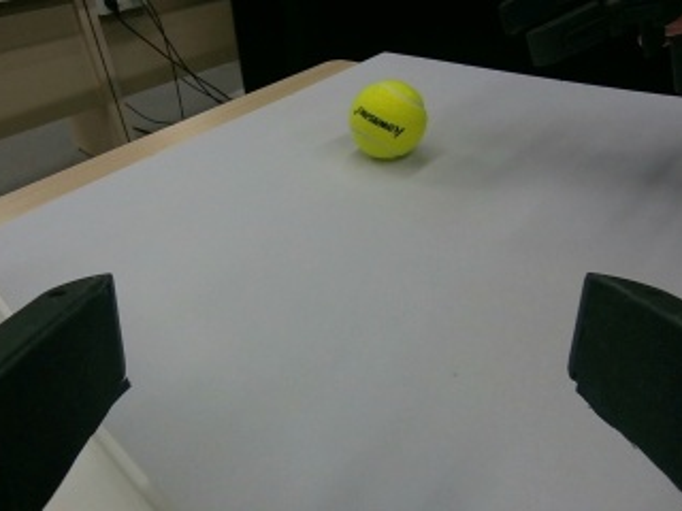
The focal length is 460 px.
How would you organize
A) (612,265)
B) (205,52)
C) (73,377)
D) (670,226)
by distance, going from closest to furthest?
(73,377), (612,265), (670,226), (205,52)

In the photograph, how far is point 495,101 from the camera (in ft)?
1.779

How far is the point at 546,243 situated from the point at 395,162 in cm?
15.4

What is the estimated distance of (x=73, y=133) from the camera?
1991 millimetres

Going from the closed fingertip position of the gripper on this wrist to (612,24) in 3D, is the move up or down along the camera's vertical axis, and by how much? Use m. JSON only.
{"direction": "up", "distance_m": 0.144}

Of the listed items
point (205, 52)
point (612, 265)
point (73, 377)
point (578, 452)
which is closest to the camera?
point (73, 377)

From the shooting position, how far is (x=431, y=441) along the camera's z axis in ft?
0.696

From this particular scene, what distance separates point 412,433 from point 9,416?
0.612 ft

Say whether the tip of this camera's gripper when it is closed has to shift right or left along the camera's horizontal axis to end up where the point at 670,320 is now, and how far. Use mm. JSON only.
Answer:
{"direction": "right", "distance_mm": 48}

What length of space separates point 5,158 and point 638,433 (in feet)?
7.834

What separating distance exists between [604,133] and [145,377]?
46.8 cm

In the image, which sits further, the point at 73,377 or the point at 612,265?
the point at 612,265

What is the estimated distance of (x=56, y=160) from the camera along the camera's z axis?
2.028 meters

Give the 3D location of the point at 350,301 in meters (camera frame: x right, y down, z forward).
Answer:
(0.005, 0.028, 0.284)

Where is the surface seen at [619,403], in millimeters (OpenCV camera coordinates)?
(48, 26, 84)

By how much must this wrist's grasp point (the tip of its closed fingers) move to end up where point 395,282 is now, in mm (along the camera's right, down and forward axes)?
(32, 11, 185)

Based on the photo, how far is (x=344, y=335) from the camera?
0.262 meters

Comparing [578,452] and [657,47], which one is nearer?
[578,452]

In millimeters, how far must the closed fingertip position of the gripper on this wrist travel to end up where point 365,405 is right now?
132

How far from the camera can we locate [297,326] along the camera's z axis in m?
0.267

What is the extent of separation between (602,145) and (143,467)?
1.505 feet

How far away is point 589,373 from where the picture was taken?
0.090 m

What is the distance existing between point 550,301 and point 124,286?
0.269 m

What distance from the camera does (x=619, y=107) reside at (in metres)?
0.522

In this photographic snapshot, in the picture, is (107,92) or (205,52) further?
(205,52)

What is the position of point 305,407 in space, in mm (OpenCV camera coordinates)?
(-18, 75, 225)

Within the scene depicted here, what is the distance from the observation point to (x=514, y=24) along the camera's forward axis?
37.0cm
